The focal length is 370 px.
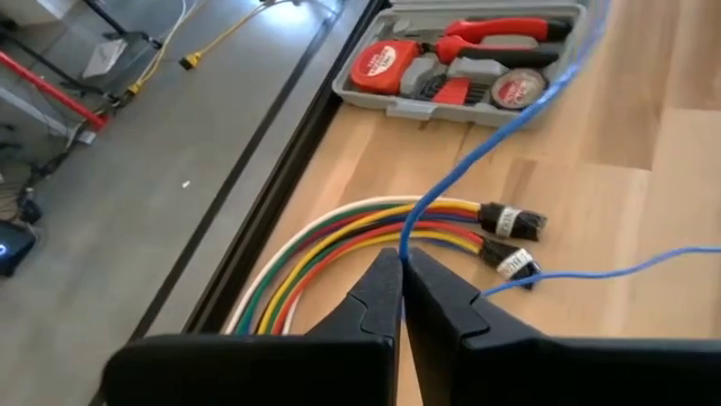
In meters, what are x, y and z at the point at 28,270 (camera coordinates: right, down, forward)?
(-1.805, 0.343, 1.941)

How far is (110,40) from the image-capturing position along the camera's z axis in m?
2.806

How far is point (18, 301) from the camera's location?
1836 millimetres

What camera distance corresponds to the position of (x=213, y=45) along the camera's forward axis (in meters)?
2.381

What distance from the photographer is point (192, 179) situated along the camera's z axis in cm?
178.1

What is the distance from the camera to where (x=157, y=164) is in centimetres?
197.1

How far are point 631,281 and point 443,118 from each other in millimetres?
184

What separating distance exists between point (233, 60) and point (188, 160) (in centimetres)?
73.2

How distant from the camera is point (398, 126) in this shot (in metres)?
0.336

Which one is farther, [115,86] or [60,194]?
[115,86]

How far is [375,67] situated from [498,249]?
8.24 inches

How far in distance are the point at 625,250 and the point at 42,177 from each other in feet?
10.482

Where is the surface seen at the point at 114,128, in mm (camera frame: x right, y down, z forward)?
(-1638, -515, 2369)

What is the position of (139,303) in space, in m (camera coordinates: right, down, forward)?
(-0.939, 0.407, 1.509)

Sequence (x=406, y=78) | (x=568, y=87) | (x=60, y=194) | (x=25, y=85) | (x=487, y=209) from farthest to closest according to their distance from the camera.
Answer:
(x=25, y=85) > (x=60, y=194) > (x=406, y=78) > (x=568, y=87) > (x=487, y=209)

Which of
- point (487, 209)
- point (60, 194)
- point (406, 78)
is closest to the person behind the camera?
point (487, 209)

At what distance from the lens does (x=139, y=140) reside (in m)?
2.166

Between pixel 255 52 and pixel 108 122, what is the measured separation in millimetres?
1176

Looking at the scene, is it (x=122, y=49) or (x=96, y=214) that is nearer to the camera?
(x=96, y=214)

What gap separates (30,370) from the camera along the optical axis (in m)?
1.562

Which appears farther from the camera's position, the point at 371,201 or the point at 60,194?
the point at 60,194

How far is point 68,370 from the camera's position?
1.481 metres

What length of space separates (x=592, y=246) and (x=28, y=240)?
8.822 feet
